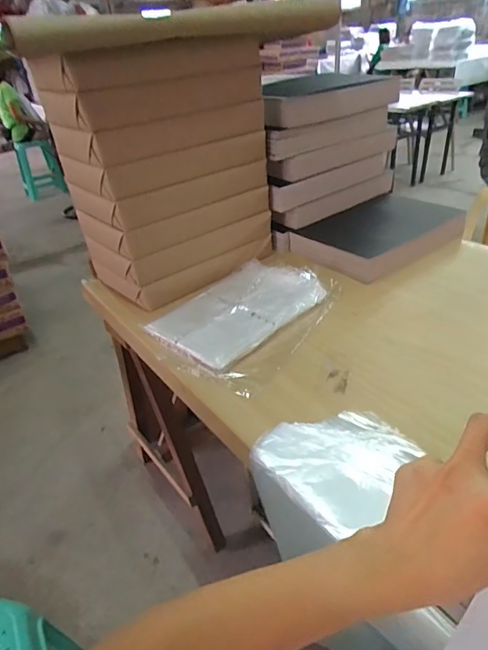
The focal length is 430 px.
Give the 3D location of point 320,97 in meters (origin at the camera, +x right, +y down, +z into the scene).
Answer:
(0.196, -0.582, 1.106)

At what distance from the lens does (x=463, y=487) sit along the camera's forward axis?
272mm

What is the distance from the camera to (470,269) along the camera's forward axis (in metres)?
1.049

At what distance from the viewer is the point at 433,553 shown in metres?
0.266

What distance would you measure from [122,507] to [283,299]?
1.179 m

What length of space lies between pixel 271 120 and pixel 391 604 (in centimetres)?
101.8

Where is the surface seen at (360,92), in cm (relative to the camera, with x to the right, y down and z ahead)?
(31.2, -62.4, 116.0)

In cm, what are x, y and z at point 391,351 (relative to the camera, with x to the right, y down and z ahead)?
(27.9, 5.0, 81.8)

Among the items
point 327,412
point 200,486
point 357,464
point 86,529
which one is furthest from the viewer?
point 86,529

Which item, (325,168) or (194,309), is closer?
(194,309)

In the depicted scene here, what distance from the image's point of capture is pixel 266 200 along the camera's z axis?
3.692ft

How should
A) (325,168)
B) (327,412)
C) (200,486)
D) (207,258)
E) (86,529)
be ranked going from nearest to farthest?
(327,412)
(207,258)
(325,168)
(200,486)
(86,529)

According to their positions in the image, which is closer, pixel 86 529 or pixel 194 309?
pixel 194 309

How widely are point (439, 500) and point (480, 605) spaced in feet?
0.530

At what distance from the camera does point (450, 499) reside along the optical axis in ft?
0.898

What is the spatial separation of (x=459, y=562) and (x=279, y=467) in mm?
341

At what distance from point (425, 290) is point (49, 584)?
59.21 inches

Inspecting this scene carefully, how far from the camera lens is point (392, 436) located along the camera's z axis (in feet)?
2.005

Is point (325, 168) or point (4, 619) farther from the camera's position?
point (325, 168)

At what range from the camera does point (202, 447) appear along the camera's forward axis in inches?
62.77

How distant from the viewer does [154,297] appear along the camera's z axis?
1.020 meters

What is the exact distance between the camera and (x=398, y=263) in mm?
1103

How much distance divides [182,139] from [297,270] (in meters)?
0.385
